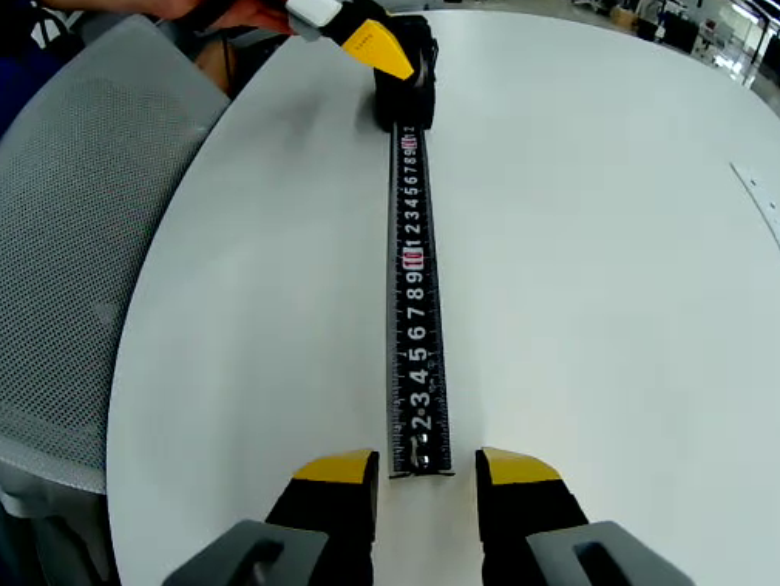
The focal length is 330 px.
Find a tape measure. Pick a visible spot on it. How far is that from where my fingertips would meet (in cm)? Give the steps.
Where the fingertips would meet: pixel (426, 447), depth: about 12.5 cm
Tape measure: pixel (416, 359), depth: about 13.5 cm
Ahead = object depth - fingertip depth = 13.5 - 12.5 = 1.0 cm
Right of the fingertips: about -0.4 cm
Down from the fingertips: about -3.6 cm
Straight-line distance = sqrt(ahead^2 + right^2 + down^2) = sqrt(1.0^2 + (-0.4)^2 + (-3.6)^2) = 3.8 cm
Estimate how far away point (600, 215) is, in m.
0.182
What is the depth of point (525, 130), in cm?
22.4
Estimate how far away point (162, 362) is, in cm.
15.8
